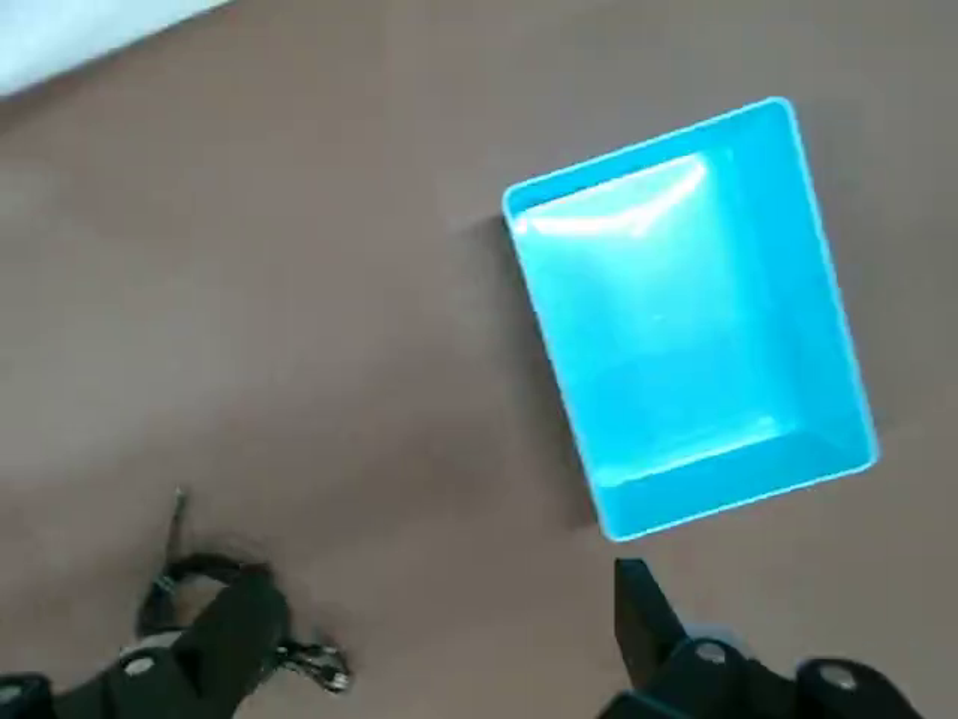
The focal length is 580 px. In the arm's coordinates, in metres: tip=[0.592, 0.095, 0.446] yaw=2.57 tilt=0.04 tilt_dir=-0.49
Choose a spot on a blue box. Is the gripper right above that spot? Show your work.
Blue box: pixel (719, 501)
Spot straight below the gripper: (493, 364)
Error right in the image ≈ 0.206 m
Error up in the image ≈ -0.116 m
Image right, in the arm's axes = (cos(yaw), sin(yaw)) = (cos(2.57), sin(2.57)) = (-0.841, 0.541)
Image up, in the arm's axes = (-sin(yaw), cos(yaw)) = (-0.541, -0.841)
Move = error right × image right + error up × image up = 0.206 × (-0.841, 0.541) + (-0.116) × (-0.541, -0.841) = (-0.110, 0.209) m
Goal = tip + move = (0.592, 0.095) + (-0.110, 0.209) = (0.482, 0.304) m
Distance to move = √((-0.110)² + 0.209²) = 0.236 m
Lined up (within 0.02 m)? 0.236 ≥ 0.02, so no
